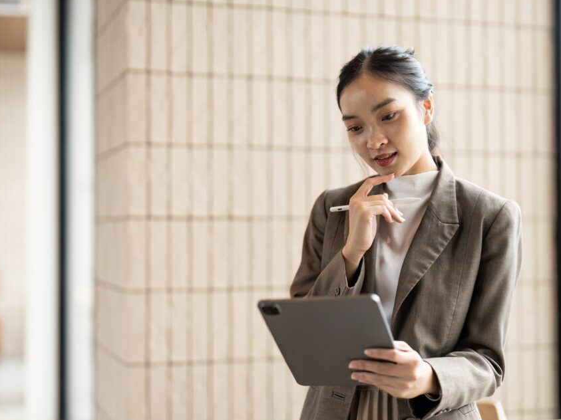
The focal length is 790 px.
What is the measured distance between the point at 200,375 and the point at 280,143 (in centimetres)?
97

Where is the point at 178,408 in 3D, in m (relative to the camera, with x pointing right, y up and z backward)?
(-0.40, -0.77, -3.06)

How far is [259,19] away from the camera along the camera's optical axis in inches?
125

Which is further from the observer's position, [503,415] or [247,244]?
[247,244]

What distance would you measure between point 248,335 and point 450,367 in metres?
1.91

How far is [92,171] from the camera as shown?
4.12 meters

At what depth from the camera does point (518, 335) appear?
11.3ft

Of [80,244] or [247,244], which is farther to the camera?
[80,244]

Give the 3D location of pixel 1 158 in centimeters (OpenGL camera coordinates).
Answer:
(-287, 53, -816)

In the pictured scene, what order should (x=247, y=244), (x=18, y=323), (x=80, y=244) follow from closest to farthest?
(x=247, y=244), (x=80, y=244), (x=18, y=323)

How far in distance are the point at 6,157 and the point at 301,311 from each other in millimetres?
7526

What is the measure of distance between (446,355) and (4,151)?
7.52 meters

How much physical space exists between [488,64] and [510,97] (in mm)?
172

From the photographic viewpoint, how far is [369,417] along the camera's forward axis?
4.78 ft

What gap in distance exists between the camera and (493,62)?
3455 millimetres

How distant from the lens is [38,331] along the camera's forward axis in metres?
4.83

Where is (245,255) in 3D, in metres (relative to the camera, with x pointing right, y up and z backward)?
(-0.14, -0.18, -3.16)

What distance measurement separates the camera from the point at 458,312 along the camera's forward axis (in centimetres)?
140

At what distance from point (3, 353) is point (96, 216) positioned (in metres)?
5.08

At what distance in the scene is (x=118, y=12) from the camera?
316 centimetres

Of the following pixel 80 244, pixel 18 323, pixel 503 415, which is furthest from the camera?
pixel 18 323

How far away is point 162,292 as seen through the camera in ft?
10.00

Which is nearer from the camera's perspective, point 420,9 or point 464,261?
point 464,261
